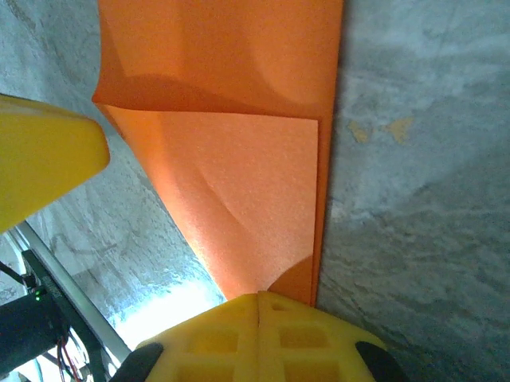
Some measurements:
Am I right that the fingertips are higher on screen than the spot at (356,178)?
No.

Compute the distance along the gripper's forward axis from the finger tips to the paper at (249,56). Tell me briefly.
8 mm from the fingertips.

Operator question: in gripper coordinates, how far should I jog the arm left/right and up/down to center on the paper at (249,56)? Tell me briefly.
Move 3 mm to the left and 70 mm up.

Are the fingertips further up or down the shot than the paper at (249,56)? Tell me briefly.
In the shot, the fingertips appear further down.

